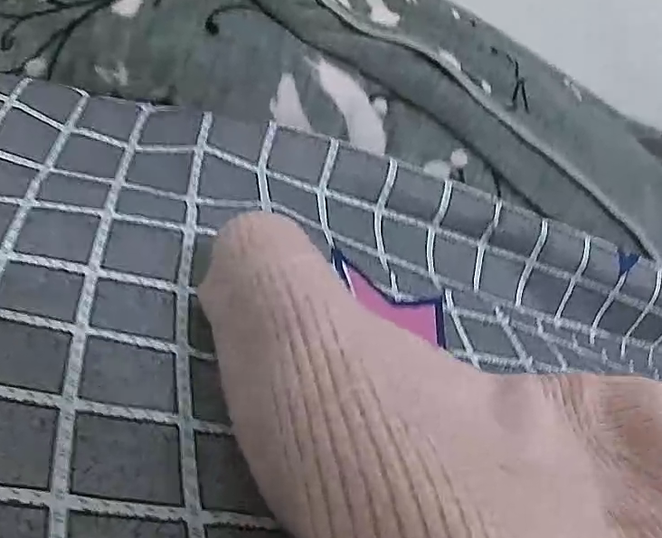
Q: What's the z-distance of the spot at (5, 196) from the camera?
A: roughly 24.0 cm
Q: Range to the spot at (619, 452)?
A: roughly 18.3 cm
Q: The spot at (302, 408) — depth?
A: roughly 13.8 cm
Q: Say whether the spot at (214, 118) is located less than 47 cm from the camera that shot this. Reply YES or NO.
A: YES
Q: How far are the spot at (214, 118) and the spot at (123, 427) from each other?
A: roughly 22.8 cm
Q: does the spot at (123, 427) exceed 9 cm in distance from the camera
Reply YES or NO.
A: YES
